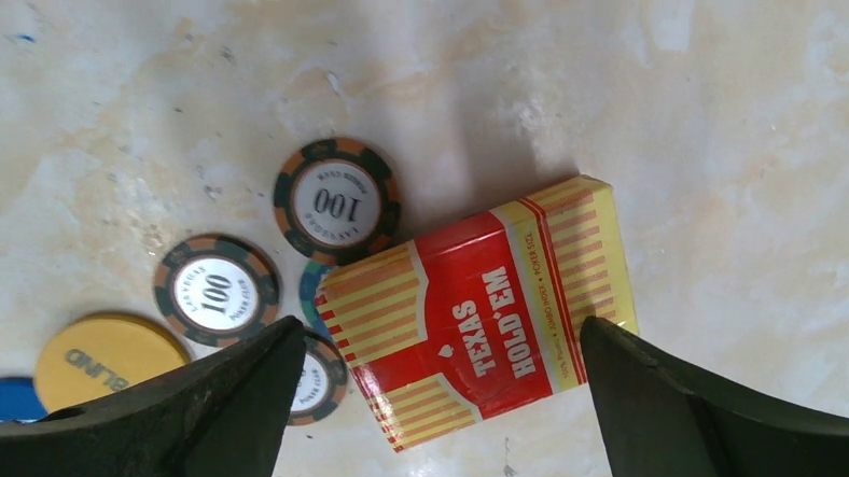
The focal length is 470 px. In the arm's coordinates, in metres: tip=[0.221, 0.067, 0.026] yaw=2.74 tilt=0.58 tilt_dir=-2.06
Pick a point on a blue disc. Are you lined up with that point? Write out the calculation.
Blue disc: at (24, 409)
Spot straight below the gripper: (444, 325)
Gap right in the image ≈ -0.146 m
Gap up in the image ≈ -0.034 m
Image right, in the arm's axes = (cos(yaw), sin(yaw)) = (cos(2.74), sin(2.74)) = (-0.920, 0.391)
Image up, in the arm's axes = (-sin(yaw), cos(yaw)) = (-0.391, -0.920)
Move = gap right × image right + gap up × image up = -0.146 × (-0.920, 0.391) + (-0.034) × (-0.391, -0.920) = (0.148, -0.026) m
Goal = tip + move = (0.221, 0.067) + (0.148, -0.026) = (0.369, 0.041) m
Distance to move = √(0.148² + (-0.026)²) = 0.150 m
Lined up (within 0.02 m)? 0.150 ≥ 0.02, so no
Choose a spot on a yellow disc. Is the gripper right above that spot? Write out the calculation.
Yellow disc: at (112, 350)
Spot straight below the gripper: (444, 325)
Gap right in the image ≈ -0.112 m
Gap up in the image ≈ -0.012 m
Image right, in the arm's axes = (cos(yaw), sin(yaw)) = (cos(2.74), sin(2.74)) = (-0.920, 0.391)
Image up, in the arm's axes = (-sin(yaw), cos(yaw)) = (-0.391, -0.920)
Move = gap right × image right + gap up × image up = -0.112 × (-0.920, 0.391) + (-0.012) × (-0.391, -0.920) = (0.108, -0.033) m
Goal = tip + move = (0.221, 0.067) + (0.108, -0.033) = (0.329, 0.034) m
Distance to move = √(0.108² + (-0.033)²) = 0.113 m
Lined up (within 0.02 m)? 0.113 ≥ 0.02, so no
